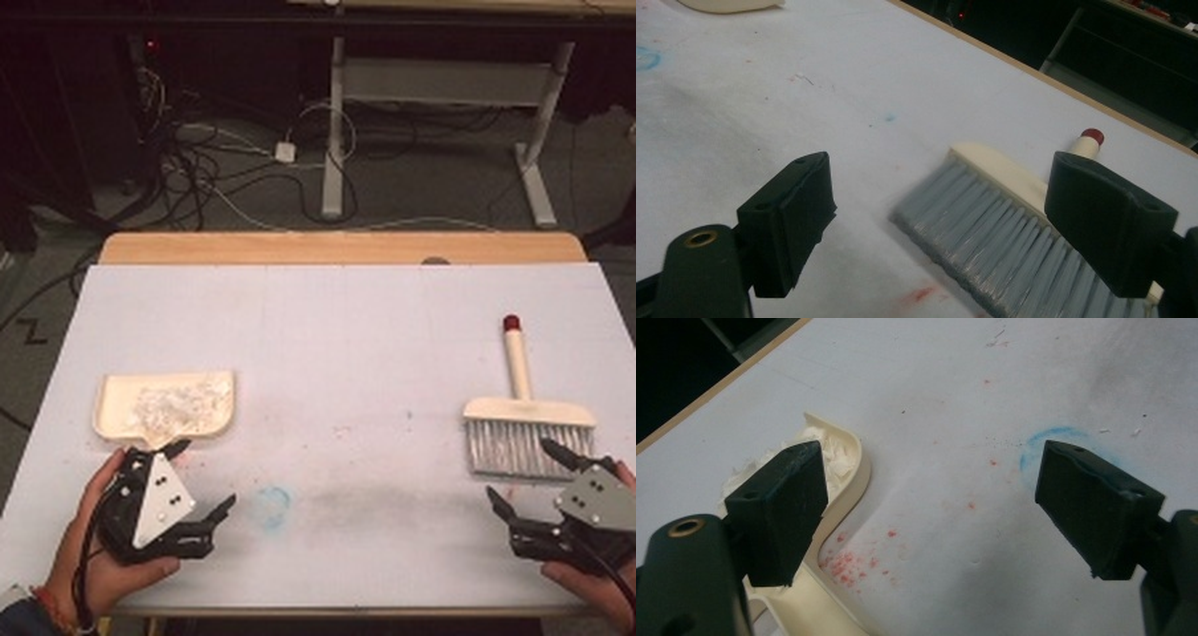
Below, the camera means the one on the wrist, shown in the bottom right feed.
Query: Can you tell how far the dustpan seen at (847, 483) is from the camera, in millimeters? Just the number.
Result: 169
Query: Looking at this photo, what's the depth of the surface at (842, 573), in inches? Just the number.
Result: 6.1
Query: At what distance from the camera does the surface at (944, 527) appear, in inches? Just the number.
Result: 5.9
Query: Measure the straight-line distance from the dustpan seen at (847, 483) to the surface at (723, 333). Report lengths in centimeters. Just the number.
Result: 161.0
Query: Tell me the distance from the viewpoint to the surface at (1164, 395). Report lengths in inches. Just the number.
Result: 5.9
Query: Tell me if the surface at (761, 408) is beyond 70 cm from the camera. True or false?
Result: false
